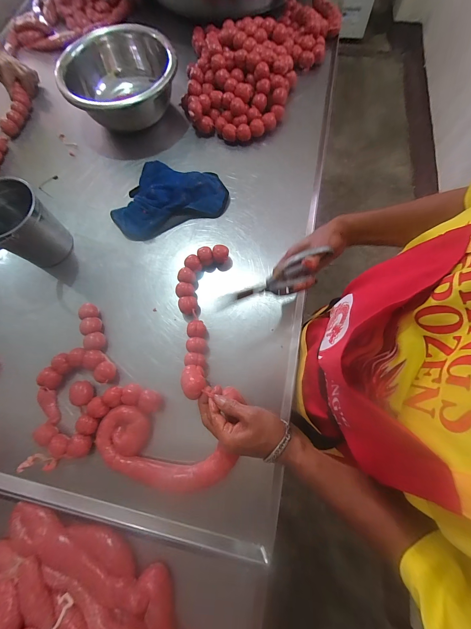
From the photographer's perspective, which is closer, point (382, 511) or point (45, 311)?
point (382, 511)

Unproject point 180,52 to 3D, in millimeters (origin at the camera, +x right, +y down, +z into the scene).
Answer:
(-167, -800, 785)

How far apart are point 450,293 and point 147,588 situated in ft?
1.766

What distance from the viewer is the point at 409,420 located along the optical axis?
19.5 cm

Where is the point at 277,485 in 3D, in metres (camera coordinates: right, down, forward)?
(0.077, 0.313, 0.470)

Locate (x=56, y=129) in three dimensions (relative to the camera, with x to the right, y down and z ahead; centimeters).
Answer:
(-50.4, -52.1, 72.3)

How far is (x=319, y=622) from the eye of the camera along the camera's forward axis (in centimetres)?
100.8

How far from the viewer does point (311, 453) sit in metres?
0.325

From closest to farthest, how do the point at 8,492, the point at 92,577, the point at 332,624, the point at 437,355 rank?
the point at 437,355, the point at 92,577, the point at 8,492, the point at 332,624

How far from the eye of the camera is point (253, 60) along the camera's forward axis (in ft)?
2.080

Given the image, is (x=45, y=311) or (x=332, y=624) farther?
(x=332, y=624)

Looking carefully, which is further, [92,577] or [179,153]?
[179,153]

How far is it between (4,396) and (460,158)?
209.5cm

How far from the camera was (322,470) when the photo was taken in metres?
0.310

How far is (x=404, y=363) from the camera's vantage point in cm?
22.2

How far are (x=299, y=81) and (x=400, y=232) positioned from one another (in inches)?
23.30

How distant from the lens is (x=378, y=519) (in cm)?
28.0

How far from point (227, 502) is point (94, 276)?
52.5 centimetres

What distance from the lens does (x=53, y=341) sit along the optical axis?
0.549m

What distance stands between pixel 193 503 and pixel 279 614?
1.072 meters

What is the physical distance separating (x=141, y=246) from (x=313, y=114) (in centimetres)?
59.8

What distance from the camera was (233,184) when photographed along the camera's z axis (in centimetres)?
62.6

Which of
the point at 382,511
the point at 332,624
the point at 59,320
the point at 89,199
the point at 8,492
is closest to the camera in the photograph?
the point at 382,511
